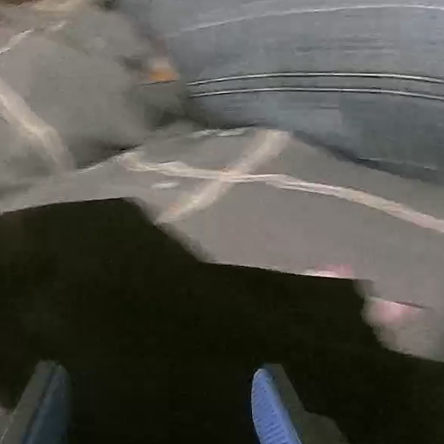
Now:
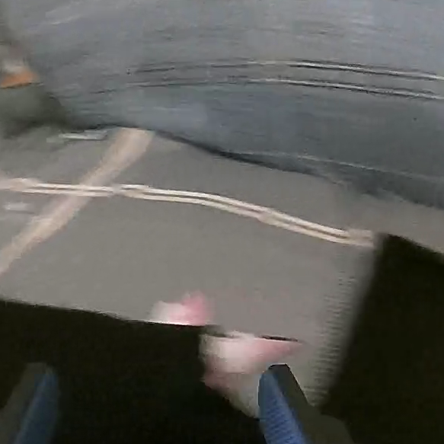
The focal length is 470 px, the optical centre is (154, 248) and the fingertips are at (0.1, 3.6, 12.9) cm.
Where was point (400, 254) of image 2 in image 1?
out of view
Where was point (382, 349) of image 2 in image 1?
out of view
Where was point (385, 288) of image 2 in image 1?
out of view
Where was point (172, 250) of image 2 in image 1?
[316, 229]
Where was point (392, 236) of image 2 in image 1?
out of view
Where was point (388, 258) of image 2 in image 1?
out of view
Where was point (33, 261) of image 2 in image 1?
[185, 229]
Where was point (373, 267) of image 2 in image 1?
out of view
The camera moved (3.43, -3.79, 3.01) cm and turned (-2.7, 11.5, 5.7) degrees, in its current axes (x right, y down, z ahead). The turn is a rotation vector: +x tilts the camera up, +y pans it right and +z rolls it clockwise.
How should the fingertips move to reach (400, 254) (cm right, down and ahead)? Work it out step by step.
In image 1: out of view, so can't triangulate
Depth by eye ≈ 25.8 cm
Right of the camera ≈ 15.0 cm
Down from the camera ≈ 0.4 cm
Offset = (right, down, depth) - fingertips = (15.0, 0.4, 25.8) - (0.1, 3.6, 12.9) = (14.9, -3.2, 12.9) cm
If I closed now, would that point be between the fingertips? no
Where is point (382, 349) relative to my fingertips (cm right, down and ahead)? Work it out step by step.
In image 1: out of view, so can't triangulate
Depth by eye ≈ 21.1 cm
Right of the camera ≈ 11.4 cm
Down from the camera ≈ 5.1 cm
Offset = (right, down, depth) - fingertips = (11.4, 5.1, 21.1) - (0.1, 3.6, 12.9) = (11.3, 1.5, 8.2) cm
If I closed now, would that point be between the fingertips? no
